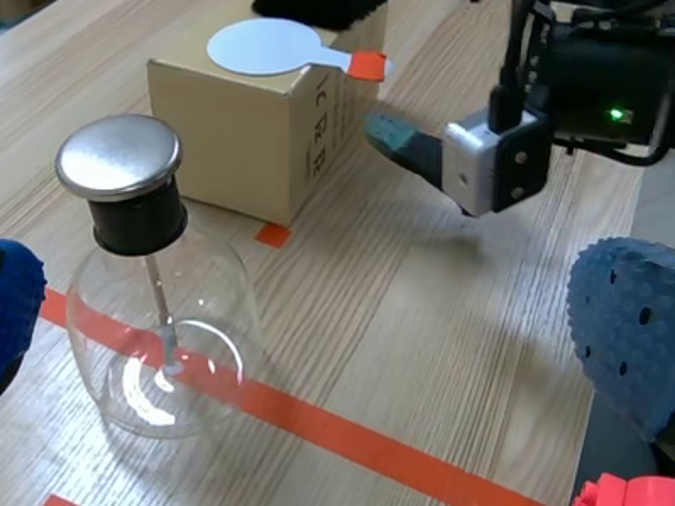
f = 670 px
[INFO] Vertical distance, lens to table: 31 cm.
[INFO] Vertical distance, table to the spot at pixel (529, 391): 0 cm.
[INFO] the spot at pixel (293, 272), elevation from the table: 0 cm.
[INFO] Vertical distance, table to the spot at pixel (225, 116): 7 cm.
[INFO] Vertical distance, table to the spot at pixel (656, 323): 23 cm.
